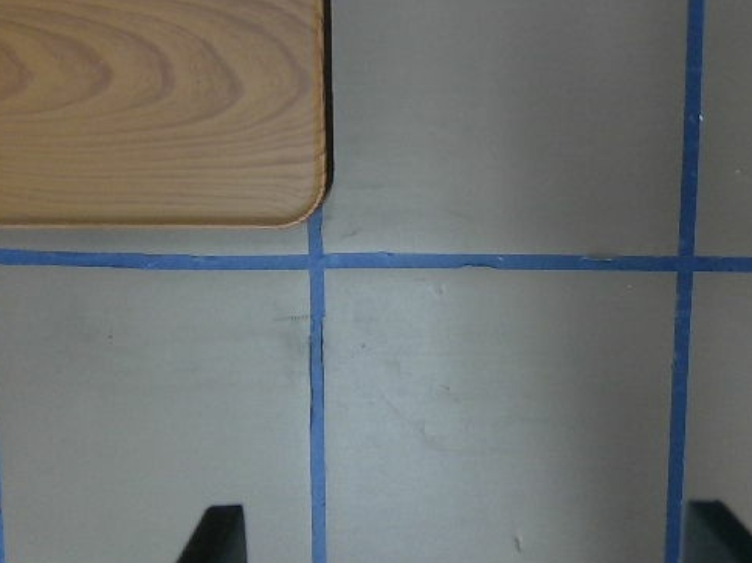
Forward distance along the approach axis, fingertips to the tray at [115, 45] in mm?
Along the tool axis, the tray sits beyond the tool tip by 338 mm.

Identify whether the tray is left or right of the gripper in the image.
For alignment with the tray, the direction of travel is left.

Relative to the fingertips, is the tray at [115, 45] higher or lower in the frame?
The tray at [115, 45] is higher in the frame.

